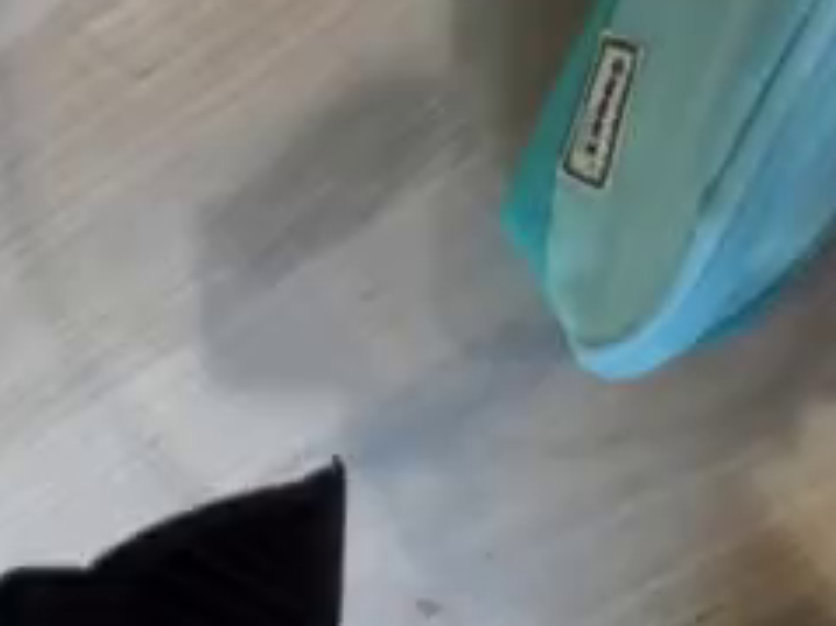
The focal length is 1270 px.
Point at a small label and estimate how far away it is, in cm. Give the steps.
Position in the image: (596, 131)
Opposite edges: (582, 184), (624, 39)
Size in the image = √((624 - 582)² + (184 - 39)²) = 151 px
Actual size ≈ 3.5 cm
Distance = focal length × actual size / size in the image = 1270 × 3.5 / 151 = 29.4 cm
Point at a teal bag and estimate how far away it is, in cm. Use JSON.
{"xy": [799, 8], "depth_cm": 25.5}
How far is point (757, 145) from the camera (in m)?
0.26
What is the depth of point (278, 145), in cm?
35.1
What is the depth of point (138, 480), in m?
0.38
